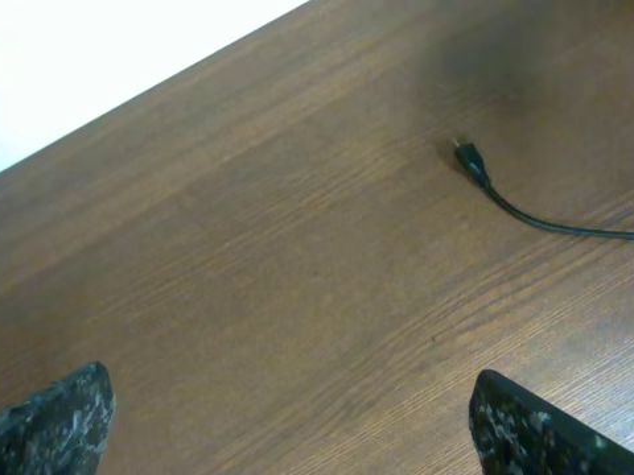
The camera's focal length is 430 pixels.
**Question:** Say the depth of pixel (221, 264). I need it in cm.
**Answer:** The camera is 40.8 centimetres from pixel (221, 264).

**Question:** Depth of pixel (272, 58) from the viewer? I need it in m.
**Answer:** 0.496 metres from the camera.

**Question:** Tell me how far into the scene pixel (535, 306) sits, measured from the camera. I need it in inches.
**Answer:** The camera is 14.2 inches from pixel (535, 306).

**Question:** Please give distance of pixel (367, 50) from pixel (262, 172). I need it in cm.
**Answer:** Estimated: 18.7 centimetres.

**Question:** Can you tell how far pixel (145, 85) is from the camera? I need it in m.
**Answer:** I'd say 0.497 metres.

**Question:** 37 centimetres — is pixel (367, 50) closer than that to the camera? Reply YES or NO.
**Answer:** NO.

